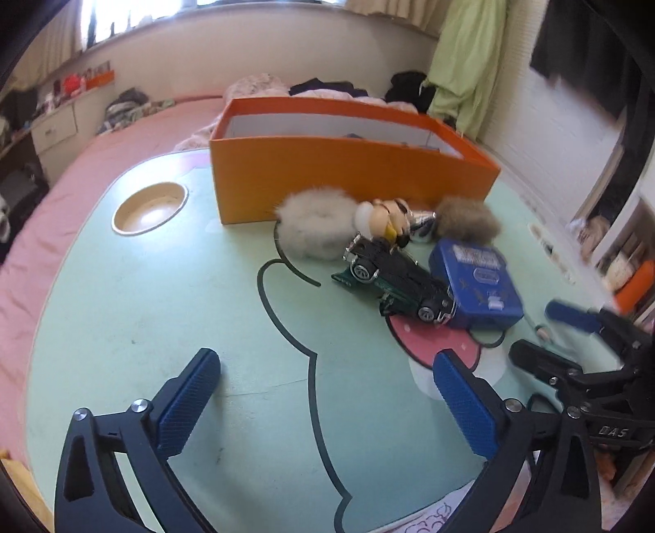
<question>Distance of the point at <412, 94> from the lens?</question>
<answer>Around 37.0in.</answer>
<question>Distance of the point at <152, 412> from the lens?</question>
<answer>Around 2.3in.</answer>
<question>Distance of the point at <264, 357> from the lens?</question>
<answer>Around 4.5in.</answer>
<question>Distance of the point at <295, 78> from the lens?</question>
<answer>Around 40.3in.</answer>
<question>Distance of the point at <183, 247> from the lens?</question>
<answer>Around 5.9in.</answer>
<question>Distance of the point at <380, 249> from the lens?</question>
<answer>Around 5.4in.</answer>
